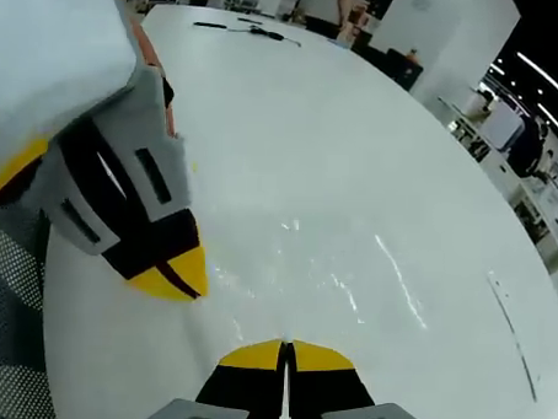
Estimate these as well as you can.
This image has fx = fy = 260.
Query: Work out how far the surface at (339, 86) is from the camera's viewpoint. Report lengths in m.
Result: 0.650 m
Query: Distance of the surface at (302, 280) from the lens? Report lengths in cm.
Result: 22.3 cm
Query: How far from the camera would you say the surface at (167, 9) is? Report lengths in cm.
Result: 82.5 cm
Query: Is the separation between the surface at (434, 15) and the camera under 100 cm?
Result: No
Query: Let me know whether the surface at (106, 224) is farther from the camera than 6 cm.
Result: Yes
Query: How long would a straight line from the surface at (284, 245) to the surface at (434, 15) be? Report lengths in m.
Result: 2.602 m
